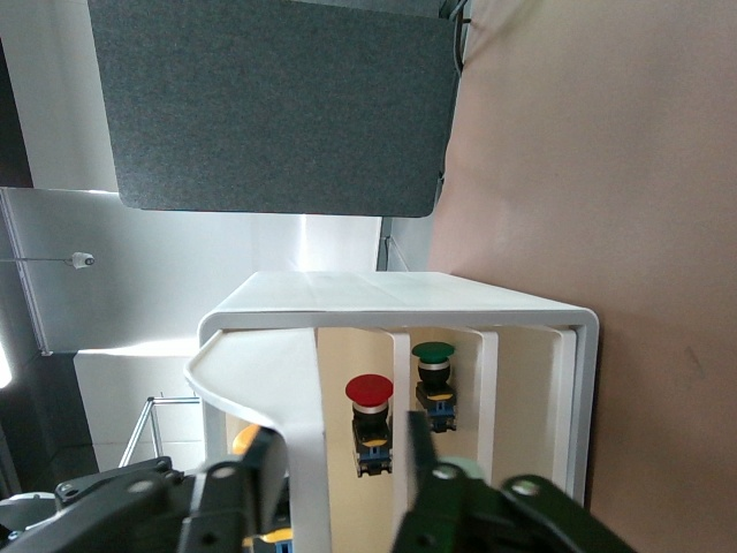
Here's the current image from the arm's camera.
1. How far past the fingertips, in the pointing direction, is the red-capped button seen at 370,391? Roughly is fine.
19 cm
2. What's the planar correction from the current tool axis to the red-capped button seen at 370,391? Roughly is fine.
right by 1 cm; down by 4 cm
